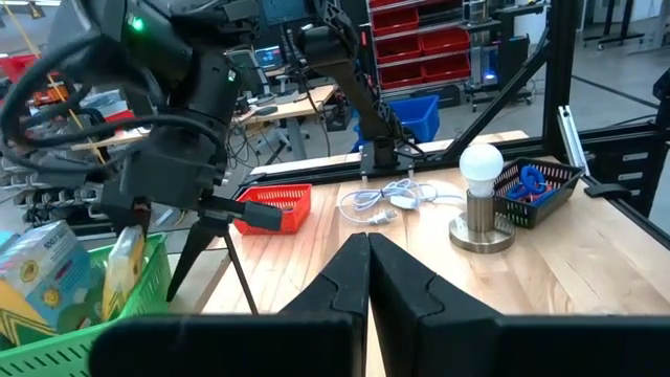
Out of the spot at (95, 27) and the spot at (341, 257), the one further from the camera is the spot at (95, 27).
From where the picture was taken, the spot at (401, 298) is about 6.6 cm away.
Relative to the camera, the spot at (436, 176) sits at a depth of 75.6 cm.
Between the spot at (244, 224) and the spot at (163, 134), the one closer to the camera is the spot at (163, 134).
